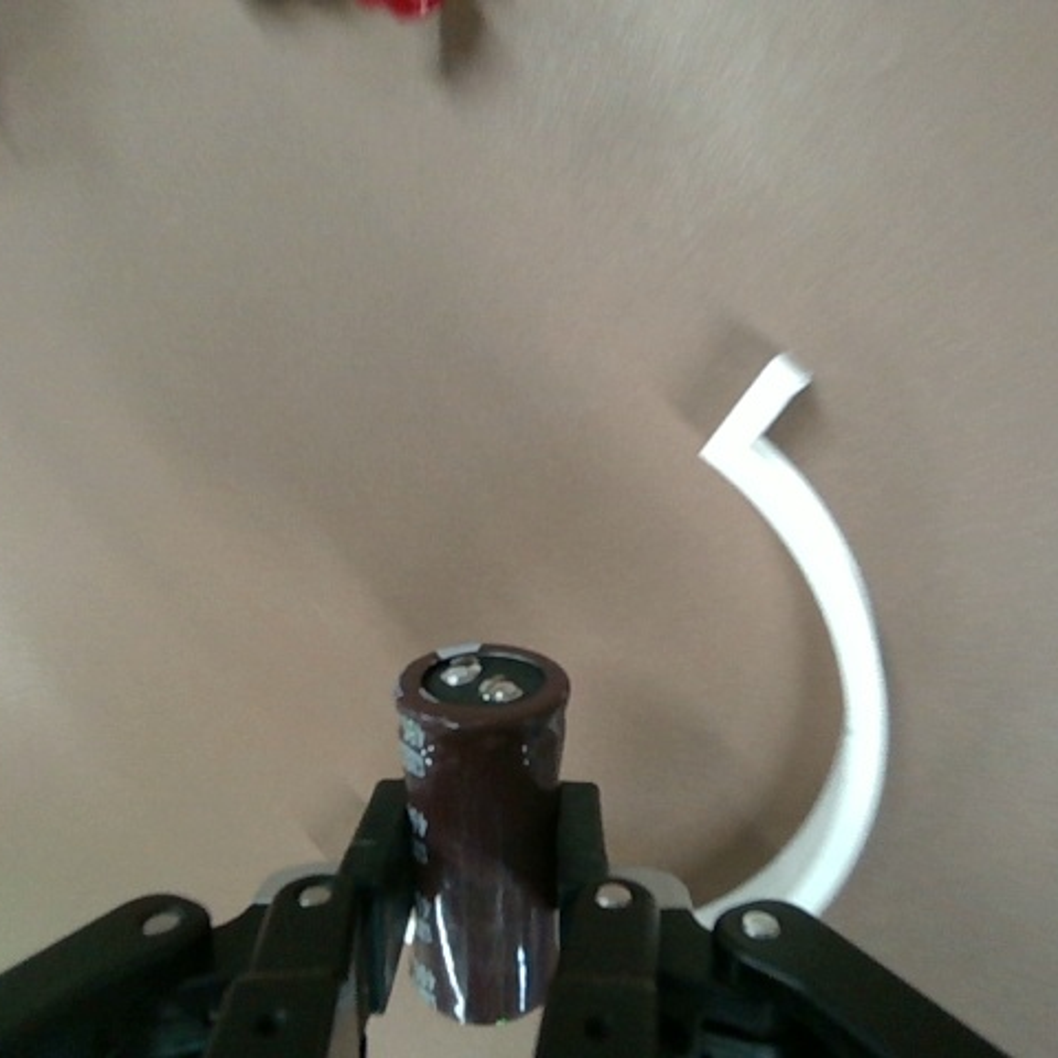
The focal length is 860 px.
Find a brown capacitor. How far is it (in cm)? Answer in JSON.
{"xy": [479, 706], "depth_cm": 13.9}
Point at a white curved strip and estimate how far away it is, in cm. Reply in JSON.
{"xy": [807, 871], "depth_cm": 19.8}
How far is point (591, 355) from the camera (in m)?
0.213
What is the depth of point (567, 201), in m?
0.209
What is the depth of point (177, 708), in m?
0.276
